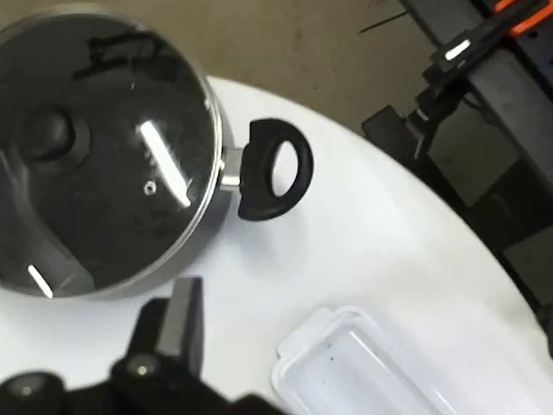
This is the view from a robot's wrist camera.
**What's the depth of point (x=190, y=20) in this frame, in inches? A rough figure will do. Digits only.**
67

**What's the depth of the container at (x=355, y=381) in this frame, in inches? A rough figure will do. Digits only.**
22

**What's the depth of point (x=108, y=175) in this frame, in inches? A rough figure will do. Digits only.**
20

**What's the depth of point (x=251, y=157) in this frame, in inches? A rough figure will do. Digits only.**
20

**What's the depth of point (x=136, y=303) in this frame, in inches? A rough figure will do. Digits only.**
24

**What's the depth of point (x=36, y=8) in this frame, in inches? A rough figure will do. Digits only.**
71

